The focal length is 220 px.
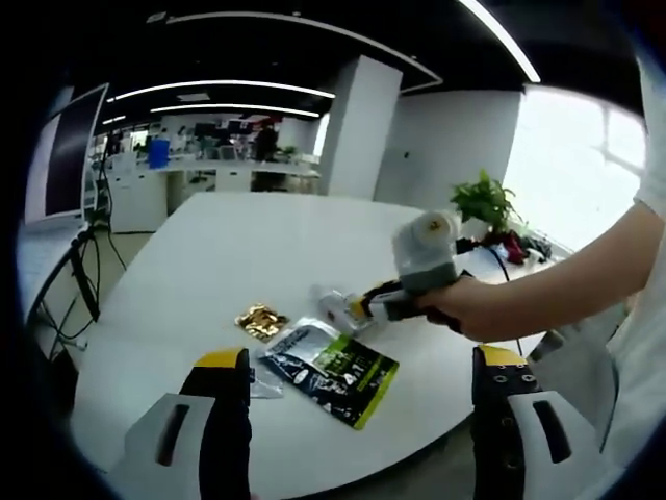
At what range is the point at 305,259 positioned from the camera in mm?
504

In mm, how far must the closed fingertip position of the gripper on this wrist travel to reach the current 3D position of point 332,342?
186

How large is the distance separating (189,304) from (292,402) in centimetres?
23.0

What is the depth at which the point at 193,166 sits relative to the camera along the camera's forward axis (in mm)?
1826

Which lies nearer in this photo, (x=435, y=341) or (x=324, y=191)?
(x=435, y=341)

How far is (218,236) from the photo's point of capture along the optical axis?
1.670 ft

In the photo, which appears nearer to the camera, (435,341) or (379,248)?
(435,341)

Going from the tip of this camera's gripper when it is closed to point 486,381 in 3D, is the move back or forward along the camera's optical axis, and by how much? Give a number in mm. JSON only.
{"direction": "back", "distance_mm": 55}

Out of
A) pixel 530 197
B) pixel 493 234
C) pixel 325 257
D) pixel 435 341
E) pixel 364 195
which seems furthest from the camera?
pixel 364 195

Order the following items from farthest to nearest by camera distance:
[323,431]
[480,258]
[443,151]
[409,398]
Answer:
1. [443,151]
2. [480,258]
3. [409,398]
4. [323,431]

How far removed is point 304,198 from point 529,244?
1.418 metres

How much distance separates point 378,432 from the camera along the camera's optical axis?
0.181 meters

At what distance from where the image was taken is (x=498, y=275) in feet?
2.222

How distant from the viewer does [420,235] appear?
7.92 inches

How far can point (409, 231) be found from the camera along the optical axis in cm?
21.6

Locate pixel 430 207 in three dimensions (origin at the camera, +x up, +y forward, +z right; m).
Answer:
(0.692, 2.928, 1.055)

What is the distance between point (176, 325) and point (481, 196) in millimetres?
1218

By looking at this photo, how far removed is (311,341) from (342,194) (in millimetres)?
2829

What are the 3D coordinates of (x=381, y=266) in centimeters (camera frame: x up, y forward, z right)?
(-2.3, 55.5, 6.6)

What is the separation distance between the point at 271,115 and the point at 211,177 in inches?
92.30

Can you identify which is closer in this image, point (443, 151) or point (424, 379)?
point (424, 379)

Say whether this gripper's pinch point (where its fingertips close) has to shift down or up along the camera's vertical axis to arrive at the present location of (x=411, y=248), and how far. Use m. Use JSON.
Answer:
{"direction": "up", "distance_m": 0.059}

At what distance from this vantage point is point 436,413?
0.209m

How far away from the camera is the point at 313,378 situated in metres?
0.232

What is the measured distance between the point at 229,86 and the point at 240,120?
1250mm

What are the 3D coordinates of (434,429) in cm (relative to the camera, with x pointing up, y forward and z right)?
(-20.1, 18.7, 9.3)

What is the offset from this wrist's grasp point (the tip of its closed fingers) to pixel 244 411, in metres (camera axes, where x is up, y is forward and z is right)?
(-0.011, -0.061, -0.042)
